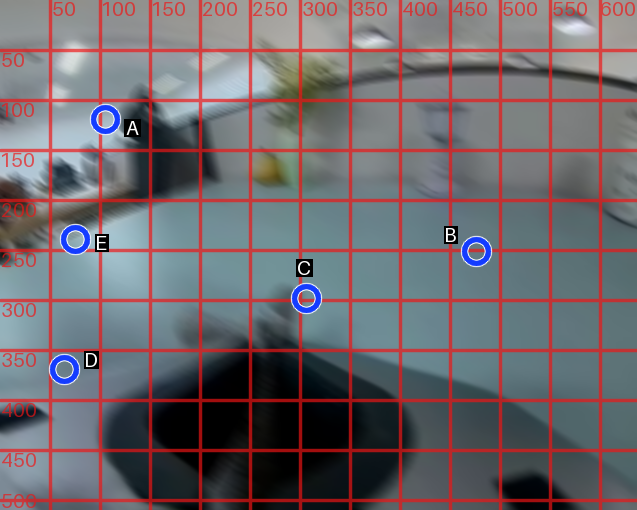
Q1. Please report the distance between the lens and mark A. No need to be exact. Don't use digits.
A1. Three hundred thirty-four centimetres

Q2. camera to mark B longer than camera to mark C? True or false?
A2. True

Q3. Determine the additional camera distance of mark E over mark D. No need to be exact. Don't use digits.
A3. Twenty-two centimetres

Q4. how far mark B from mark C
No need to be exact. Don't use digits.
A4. Twenty centimetres

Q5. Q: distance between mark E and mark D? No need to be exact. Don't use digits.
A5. Forty centimetres

